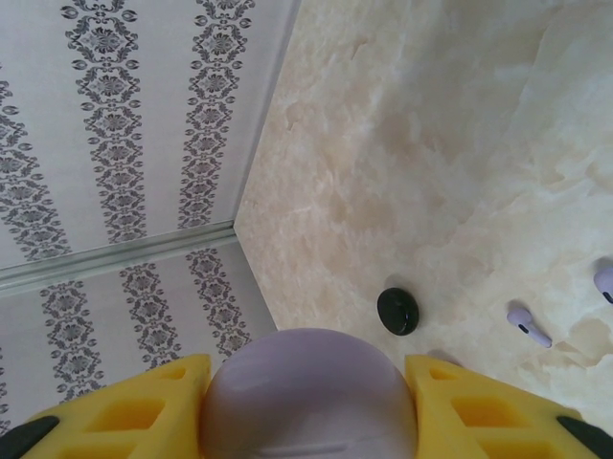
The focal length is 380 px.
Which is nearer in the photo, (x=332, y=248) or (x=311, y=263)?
(x=332, y=248)

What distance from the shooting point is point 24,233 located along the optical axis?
61.3cm

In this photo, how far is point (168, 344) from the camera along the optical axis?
71.3 centimetres

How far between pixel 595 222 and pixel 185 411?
0.827 feet

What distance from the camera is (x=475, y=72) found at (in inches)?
10.52

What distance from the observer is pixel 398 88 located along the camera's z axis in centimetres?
33.1

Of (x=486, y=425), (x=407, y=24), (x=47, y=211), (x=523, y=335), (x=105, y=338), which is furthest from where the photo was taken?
(x=105, y=338)

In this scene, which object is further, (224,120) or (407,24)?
(224,120)

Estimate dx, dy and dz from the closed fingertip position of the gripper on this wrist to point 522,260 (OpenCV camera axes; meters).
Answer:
(0.154, -0.016, 0.175)

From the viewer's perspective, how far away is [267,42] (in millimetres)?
499

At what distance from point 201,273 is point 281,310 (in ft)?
0.734

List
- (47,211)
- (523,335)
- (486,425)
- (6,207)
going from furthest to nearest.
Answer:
1. (47,211)
2. (6,207)
3. (523,335)
4. (486,425)

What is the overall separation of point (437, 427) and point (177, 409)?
0.047m

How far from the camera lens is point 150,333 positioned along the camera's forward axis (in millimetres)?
714

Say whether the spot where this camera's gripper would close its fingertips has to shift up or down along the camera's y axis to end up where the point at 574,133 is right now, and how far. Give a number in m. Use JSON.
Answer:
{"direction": "up", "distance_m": 0.095}

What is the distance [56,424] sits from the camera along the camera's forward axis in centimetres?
6.2

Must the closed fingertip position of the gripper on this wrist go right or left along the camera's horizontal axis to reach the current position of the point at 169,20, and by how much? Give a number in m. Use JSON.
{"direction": "left", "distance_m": 0.156}

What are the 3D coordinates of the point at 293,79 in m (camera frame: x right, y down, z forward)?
(-0.017, -0.194, 0.474)

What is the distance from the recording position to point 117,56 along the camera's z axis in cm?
43.1

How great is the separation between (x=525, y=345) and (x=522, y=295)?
4.0cm

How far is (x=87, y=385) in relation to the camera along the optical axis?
63.7 centimetres

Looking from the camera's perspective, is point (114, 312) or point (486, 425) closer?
point (486, 425)

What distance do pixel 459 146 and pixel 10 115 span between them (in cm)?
49.3

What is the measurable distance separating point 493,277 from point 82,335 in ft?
2.252

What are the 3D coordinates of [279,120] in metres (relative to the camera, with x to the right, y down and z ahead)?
(-0.039, -0.159, 0.530)

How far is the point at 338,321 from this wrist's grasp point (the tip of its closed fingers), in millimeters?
431

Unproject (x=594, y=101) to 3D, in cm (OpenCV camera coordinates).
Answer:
(16.3, -7.5, 21.1)
